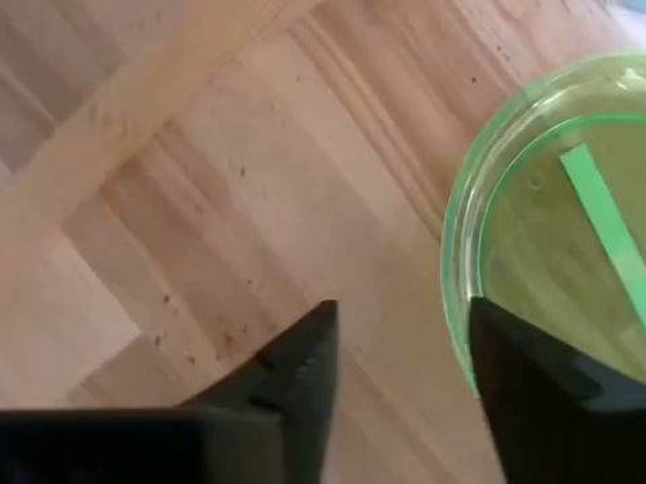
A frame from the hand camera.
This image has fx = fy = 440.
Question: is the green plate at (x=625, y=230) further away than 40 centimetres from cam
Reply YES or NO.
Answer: NO.

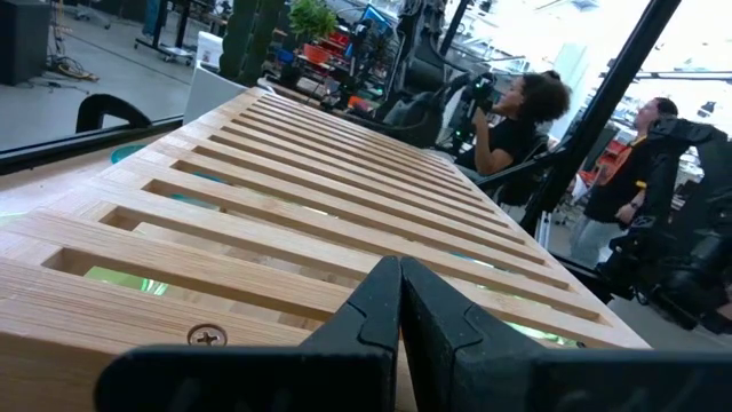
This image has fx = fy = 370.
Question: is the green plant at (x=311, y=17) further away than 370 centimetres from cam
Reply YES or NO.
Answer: NO.

